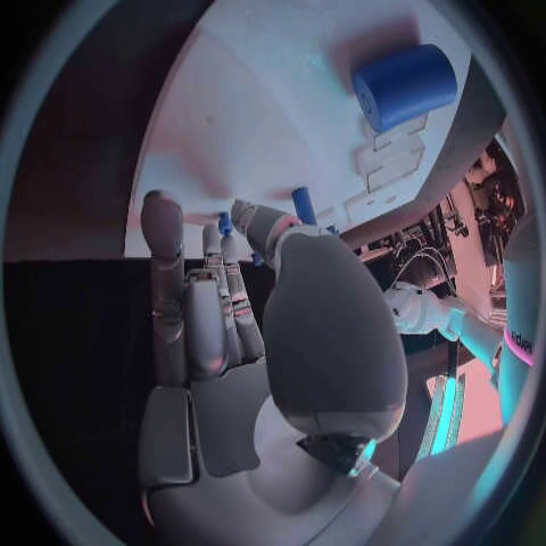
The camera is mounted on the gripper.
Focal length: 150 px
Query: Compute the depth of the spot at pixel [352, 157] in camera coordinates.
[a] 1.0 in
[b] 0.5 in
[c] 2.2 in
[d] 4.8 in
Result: d
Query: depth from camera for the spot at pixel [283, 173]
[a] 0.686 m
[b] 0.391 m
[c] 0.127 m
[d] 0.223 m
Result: c
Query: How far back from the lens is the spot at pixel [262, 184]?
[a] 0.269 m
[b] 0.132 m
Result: b
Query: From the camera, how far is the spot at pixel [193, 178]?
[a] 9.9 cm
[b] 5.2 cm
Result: a
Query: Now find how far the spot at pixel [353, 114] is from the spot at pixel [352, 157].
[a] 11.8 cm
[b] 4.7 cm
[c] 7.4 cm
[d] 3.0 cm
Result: b
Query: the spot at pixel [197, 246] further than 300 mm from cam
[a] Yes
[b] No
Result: b
